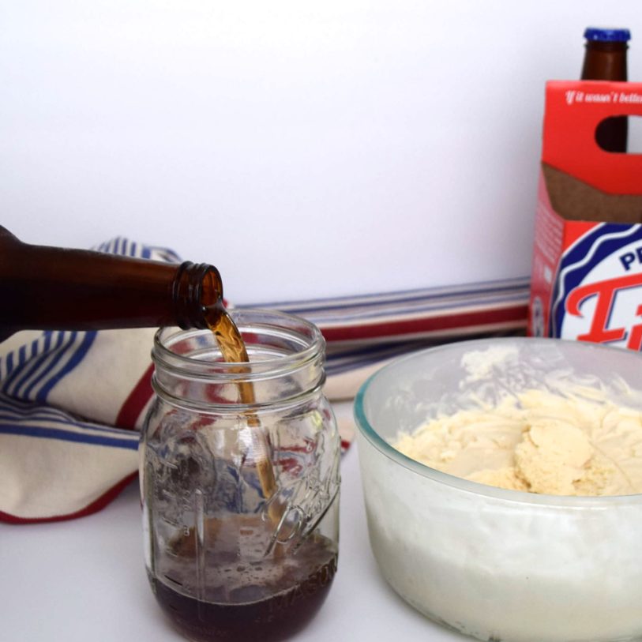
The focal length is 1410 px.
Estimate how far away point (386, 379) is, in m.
0.693
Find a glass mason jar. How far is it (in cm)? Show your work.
Location: (242, 479)
Edge pixels: (239, 640), (244, 312)
Size in pixels = sqrt((244 - 239)^2 + (640 - 312)^2) = 328 px
Actual size ≈ 14.0 cm
Depth = focal length * actual size / size in pixels = 1410 * 14.0 / 328 = 60.2 cm
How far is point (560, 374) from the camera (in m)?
0.740
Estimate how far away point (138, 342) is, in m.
0.723
